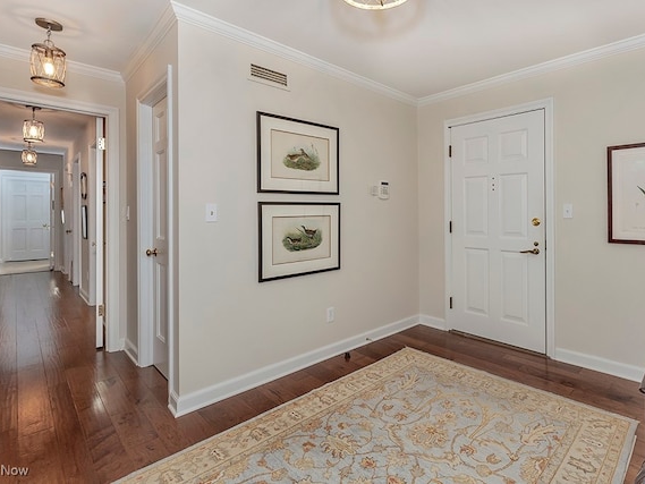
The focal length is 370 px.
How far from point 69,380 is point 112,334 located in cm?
65

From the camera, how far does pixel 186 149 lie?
2.31 meters

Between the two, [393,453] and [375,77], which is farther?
[375,77]

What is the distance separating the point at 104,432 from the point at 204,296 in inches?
36.4

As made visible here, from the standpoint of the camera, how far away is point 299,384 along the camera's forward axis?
2.71 metres

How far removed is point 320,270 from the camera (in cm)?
310

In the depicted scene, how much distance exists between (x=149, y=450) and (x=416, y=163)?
3.53 metres

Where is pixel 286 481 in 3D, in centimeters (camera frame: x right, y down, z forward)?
(-17, 112, 172)

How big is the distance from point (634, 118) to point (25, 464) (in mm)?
4376

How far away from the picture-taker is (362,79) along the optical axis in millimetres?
3402

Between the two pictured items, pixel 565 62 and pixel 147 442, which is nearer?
pixel 147 442

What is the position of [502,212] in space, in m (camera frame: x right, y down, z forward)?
(1.71, -0.28, 3.44)

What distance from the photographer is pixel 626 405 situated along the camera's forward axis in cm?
233

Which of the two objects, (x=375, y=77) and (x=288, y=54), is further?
(x=375, y=77)

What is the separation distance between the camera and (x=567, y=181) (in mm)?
3019

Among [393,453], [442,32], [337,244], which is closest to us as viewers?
[393,453]

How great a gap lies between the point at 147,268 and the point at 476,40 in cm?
311

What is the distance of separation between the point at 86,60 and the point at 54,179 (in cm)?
634

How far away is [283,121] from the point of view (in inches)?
110

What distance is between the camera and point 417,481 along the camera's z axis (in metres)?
1.70

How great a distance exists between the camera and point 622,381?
2689mm

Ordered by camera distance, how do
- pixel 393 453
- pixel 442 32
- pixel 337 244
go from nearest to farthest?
pixel 393 453 < pixel 442 32 < pixel 337 244

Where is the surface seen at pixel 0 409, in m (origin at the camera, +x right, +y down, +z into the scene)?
(-2.05, 1.07, 2.36)
